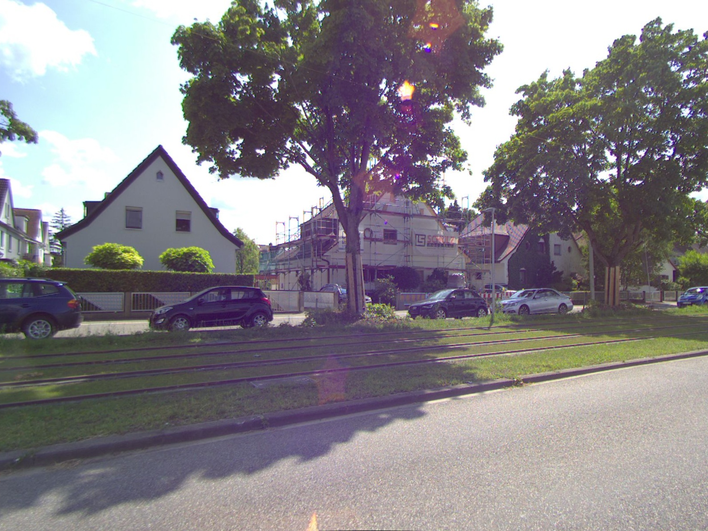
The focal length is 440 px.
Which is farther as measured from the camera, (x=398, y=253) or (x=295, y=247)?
(x=295, y=247)

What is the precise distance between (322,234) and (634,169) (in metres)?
19.0

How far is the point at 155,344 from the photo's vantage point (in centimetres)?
1042

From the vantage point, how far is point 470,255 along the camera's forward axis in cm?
4257

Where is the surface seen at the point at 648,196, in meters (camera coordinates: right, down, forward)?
(14.32, -3.24, 20.60)

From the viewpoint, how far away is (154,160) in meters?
26.0

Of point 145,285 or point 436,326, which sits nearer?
point 436,326

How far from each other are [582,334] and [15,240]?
52794 mm

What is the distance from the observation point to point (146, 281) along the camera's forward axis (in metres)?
20.5

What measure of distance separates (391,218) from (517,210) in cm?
1109

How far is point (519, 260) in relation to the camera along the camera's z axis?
1589 inches

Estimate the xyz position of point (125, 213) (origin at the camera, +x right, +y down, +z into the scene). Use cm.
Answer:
(-1313, -289, 2569)

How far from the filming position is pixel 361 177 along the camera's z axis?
18206 mm

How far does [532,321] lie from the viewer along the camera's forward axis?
16.5 m

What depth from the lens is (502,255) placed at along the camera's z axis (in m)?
39.6

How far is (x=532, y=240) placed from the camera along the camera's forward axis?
41184 millimetres

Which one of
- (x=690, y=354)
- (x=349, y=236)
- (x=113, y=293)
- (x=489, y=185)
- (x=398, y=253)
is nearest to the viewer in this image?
(x=690, y=354)

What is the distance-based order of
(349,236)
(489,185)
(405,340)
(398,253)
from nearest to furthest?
(405,340) < (349,236) < (489,185) < (398,253)

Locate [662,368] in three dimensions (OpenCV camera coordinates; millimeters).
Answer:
(5294, 1700, 7231)

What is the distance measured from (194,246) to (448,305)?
13.4 m

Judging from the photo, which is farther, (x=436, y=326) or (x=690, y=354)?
(x=436, y=326)

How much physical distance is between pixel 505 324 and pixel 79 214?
22342 millimetres

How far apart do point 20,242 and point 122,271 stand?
39.3 meters
